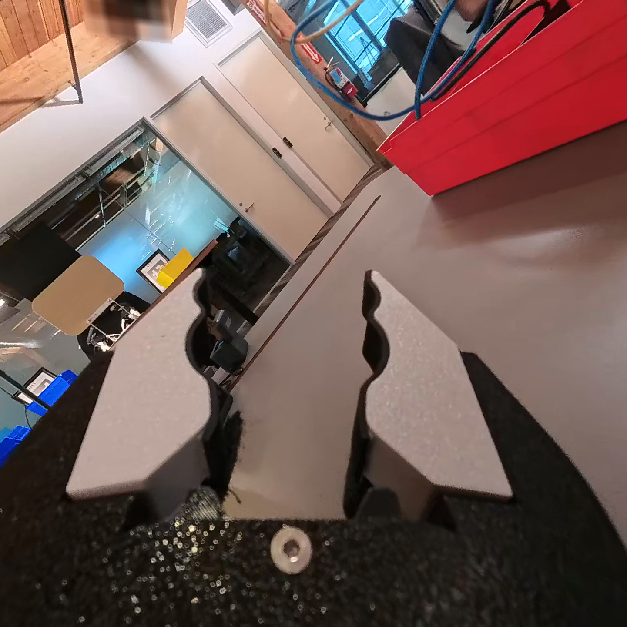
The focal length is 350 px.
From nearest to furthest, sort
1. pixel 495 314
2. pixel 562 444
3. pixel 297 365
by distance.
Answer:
1. pixel 562 444
2. pixel 495 314
3. pixel 297 365

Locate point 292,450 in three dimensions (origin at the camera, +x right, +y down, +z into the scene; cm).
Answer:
(-2.2, 12.3, 31.7)

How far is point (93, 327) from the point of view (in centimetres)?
188.4

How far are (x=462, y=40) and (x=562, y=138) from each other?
1.916 meters

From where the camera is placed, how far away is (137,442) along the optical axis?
0.217 feet

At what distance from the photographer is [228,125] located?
4.325m

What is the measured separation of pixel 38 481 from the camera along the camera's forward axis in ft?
0.192

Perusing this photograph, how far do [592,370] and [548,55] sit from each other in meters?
0.264

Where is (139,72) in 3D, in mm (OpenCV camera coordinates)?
(-2016, -2764, 3801)

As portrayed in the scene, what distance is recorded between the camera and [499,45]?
49.1cm

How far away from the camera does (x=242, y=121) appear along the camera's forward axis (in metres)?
4.382

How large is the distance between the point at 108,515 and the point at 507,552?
2.46 inches

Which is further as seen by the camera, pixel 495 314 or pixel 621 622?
pixel 495 314

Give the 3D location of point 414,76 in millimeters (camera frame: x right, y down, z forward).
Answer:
(550, -1331, 1995)

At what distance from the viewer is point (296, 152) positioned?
15.526 ft

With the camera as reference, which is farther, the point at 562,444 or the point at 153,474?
the point at 562,444

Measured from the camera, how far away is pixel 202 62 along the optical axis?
4185 mm

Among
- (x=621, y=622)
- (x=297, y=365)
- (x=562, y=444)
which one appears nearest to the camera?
(x=621, y=622)

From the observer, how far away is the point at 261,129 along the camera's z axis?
14.717 ft

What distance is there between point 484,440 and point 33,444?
8.8 cm

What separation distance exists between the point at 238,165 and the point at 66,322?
343.9 cm

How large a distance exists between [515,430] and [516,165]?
40.9cm
